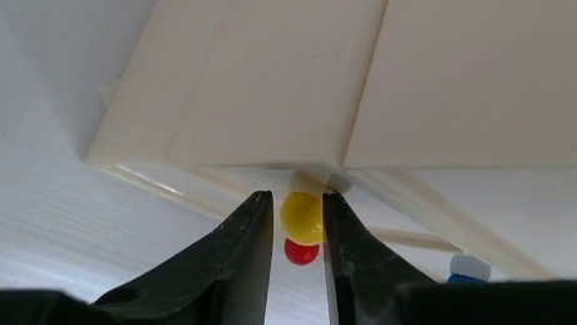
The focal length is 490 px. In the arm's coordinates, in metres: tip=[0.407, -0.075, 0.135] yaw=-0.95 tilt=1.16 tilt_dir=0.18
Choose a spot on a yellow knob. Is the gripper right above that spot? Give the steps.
Yellow knob: pixel (300, 213)
Going straight down, the gripper lands at: (294, 202)
Offset right in the picture ≈ 0.005 m
Offset up in the picture ≈ -0.003 m
Picture right, in the arm's axes = (cos(yaw), sin(yaw)) = (cos(-0.95), sin(-0.95)) = (0.582, -0.813)
Picture up, in the arm's axes = (-sin(yaw), cos(yaw)) = (0.813, 0.582)
Move = offset right · picture right + offset up · picture up = 0.005 · (0.582, -0.813) + (-0.003) · (0.813, 0.582) = (0.000, -0.006) m
Goal = tip + move = (0.407, -0.075) + (0.000, -0.006) = (0.407, -0.081) m
Length of the move = √(0.000² + (-0.006)²) = 0.006 m
Lined up (within 0.02 m)? 0.006 < 0.02, so yes
